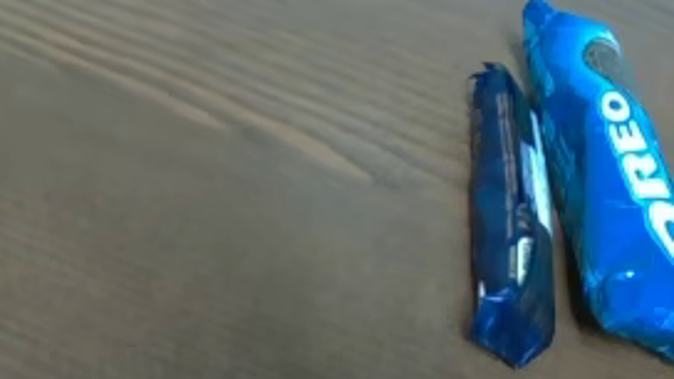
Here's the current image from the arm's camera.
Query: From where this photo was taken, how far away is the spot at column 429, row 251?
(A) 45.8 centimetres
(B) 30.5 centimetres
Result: (B) 30.5 centimetres
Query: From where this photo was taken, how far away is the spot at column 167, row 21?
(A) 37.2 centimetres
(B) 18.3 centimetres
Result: (A) 37.2 centimetres
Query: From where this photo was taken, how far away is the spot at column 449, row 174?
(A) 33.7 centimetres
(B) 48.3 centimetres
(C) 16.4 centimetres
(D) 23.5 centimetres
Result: (A) 33.7 centimetres
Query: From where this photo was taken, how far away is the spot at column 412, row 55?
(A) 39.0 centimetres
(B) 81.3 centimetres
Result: (A) 39.0 centimetres
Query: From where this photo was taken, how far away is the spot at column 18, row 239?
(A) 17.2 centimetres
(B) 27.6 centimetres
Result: (B) 27.6 centimetres
